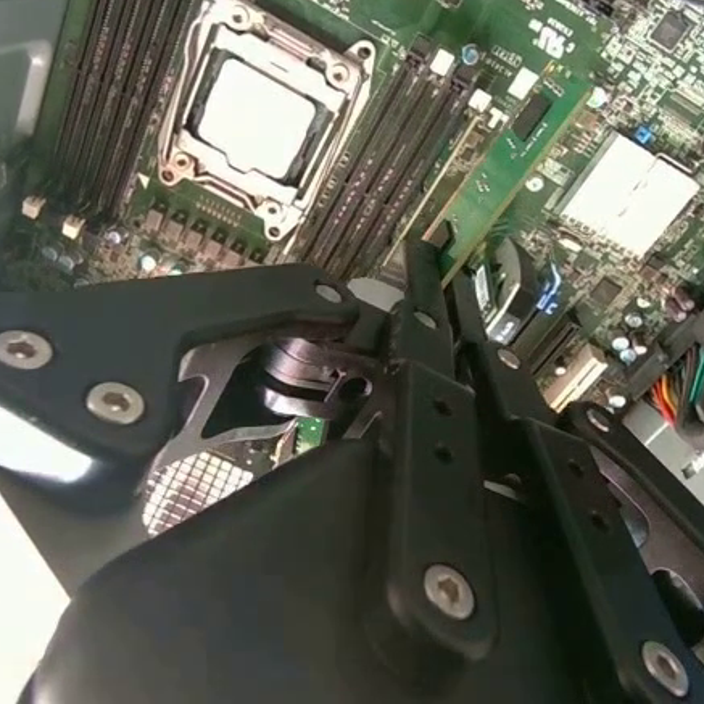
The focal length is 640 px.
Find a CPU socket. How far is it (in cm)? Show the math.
Pixel: (266, 103)
Endpoints: (210, 191), (297, 29)
Apparent span = sqrt((297 - 210)^2 + (191 - 29)^2) = 184 px
Actual span: about 8.4 cm
Distance = focal length * actual span / apparent span = 640 * 8.4 / 184 = 29.2 cm
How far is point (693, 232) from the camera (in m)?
0.294
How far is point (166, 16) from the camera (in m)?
0.266
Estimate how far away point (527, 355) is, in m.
0.334
